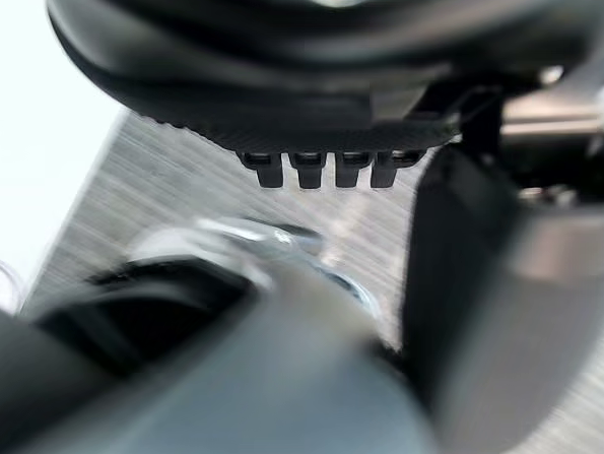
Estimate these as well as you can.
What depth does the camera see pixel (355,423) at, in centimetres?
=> ~6.8 cm
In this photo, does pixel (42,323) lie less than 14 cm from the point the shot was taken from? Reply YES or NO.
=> YES
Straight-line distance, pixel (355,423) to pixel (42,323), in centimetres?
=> ~7.3 cm
